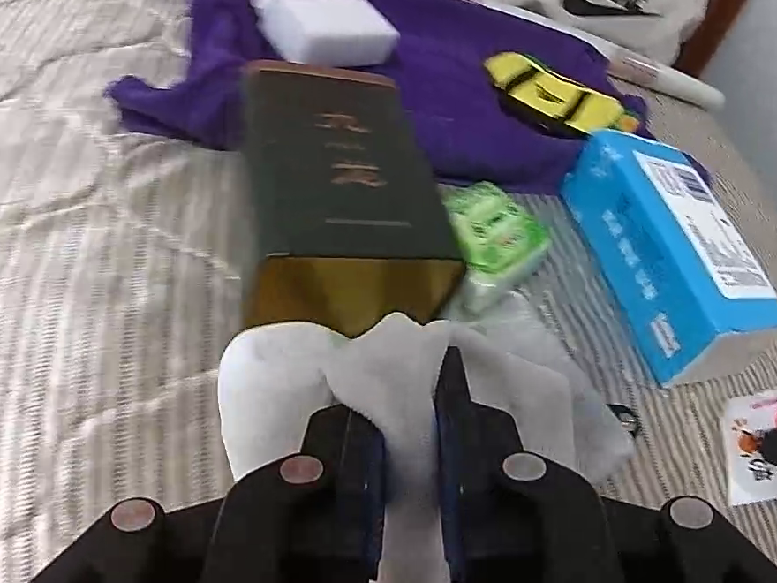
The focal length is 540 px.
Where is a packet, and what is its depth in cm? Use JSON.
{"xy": [774, 416], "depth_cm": 22.1}
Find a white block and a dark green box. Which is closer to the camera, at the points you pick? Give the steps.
White block: pixel (321, 25), depth ≈ 32.7 cm
Dark green box: pixel (335, 177), depth ≈ 20.1 cm
Compare the depths: 20.1 < 32.7
Closer: dark green box
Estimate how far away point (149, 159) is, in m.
0.260
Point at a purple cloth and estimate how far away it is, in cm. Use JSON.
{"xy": [442, 52], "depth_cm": 44.9}
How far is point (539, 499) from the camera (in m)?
0.068
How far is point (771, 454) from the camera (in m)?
0.214
